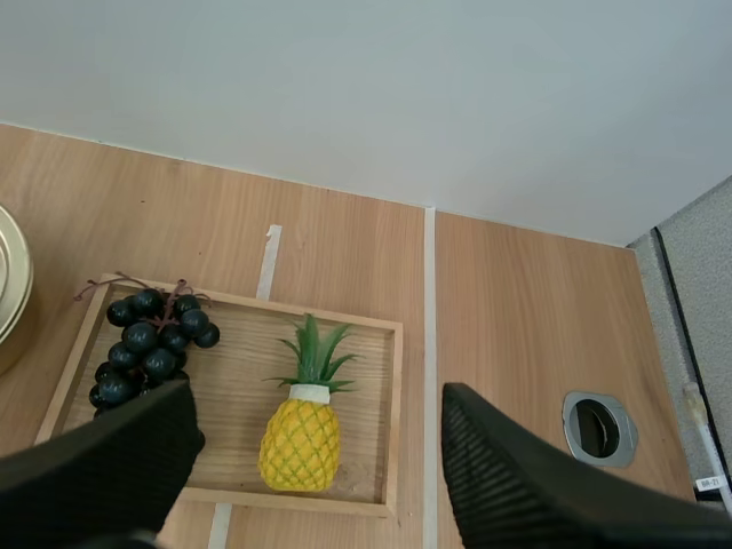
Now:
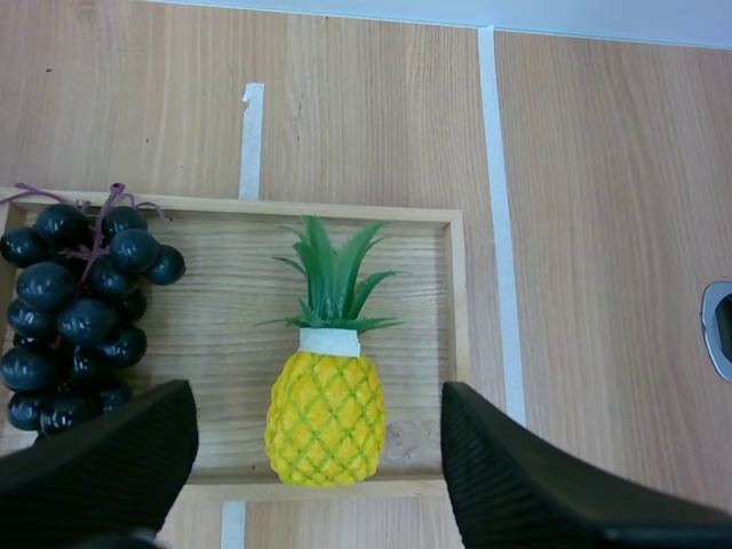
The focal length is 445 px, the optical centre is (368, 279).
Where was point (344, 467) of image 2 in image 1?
[311, 474]
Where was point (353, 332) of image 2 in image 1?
[327, 388]
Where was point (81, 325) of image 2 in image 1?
[157, 364]
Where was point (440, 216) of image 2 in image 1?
[389, 325]
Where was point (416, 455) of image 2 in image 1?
[357, 489]
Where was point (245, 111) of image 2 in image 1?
[267, 242]
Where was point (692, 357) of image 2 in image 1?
[555, 441]
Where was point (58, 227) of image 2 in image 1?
[148, 302]
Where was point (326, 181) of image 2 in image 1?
[315, 294]
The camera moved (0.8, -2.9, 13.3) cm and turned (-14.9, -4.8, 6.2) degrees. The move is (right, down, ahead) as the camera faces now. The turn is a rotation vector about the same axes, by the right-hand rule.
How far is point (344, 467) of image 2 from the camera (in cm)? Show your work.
In image 1: (311, 474)
Lens distortion: small
With the camera's turn undone = (311, 474) rotated by (14.9, 4.8, -6.2) degrees = (365, 350)
Shift in y = 350 - 467 = -117 px
Pixels from centre = 350 - 279 = 71 px
Depth = (focal length * move down - pixels from centre * move ahead) / shift = (445 * (-2.9) - 71 * 13.3) / (-117) = (-1290.5 - 944.3) / (-117) = -2234.8 / (-117) = 19.1 cm
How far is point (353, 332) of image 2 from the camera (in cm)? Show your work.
In image 1: (327, 388)
Lens distortion: small
With the camera's turn undone = (327, 388) rotated by (14.9, 4.8, -6.2) degrees = (371, 272)
Shift in y = 272 - 332 = -60 px
Pixels from centre = 272 - 279 = -7 px
Depth = (focal length * move down - pixels from centre * move ahead) / shift = (445 * (-2.9) - (-7) * 13.3) / (-60) = (-1290.5 - (-93.1)) / (-60) = -1197.4 / (-60) = 20.0 cm
